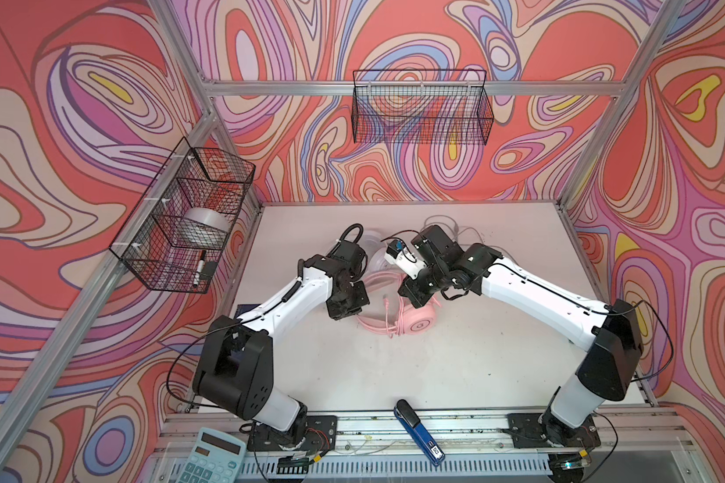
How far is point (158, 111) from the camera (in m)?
0.765
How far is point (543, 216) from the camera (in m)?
1.224
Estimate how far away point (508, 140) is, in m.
1.099
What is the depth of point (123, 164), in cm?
66.3
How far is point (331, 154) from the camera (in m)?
1.117
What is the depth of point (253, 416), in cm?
46.0
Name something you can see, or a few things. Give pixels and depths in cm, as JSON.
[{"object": "aluminium front rail", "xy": [358, 441], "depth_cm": 73.6}, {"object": "white tape roll", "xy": [206, 227], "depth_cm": 70.6}, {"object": "blue black stapler", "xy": [404, 411], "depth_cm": 72.9}]
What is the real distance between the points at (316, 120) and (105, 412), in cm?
86.8
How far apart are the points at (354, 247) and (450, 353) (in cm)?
41.4
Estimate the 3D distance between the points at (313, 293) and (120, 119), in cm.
54.7
